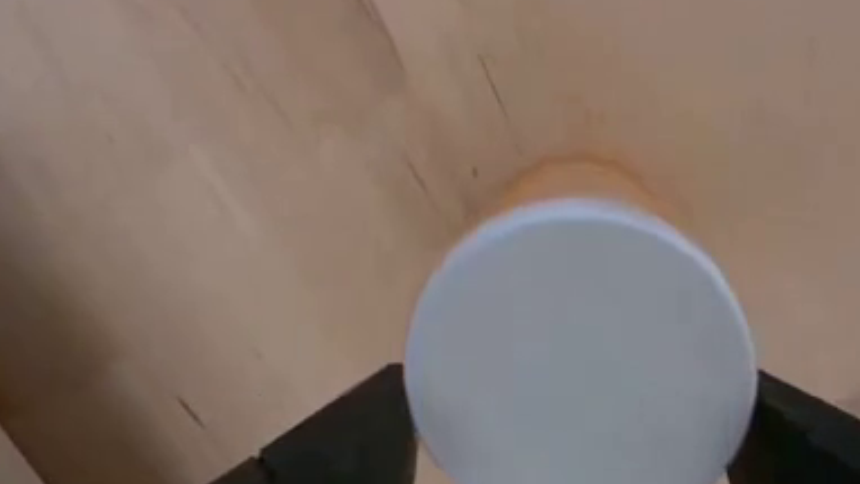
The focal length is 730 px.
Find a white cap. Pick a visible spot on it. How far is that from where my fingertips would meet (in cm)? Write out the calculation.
Where the fingertips would meet: pixel (578, 391), depth ≈ 10.9 cm
White cap: pixel (581, 370), depth ≈ 8.6 cm
Ahead = object depth - fingertip depth = 8.6 - 10.9 = -2.3 cm
Right of the fingertips ≈ -0.2 cm
Down from the fingertips ≈ -0.6 cm
Total distance = sqrt(ahead^2 + right^2 + down^2) = sqrt((-2.3)^2 + (-0.2)^2 + (-0.6)^2) = 2.4 cm
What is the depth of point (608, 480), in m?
0.09
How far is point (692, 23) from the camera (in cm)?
14.0
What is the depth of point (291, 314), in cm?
16.2
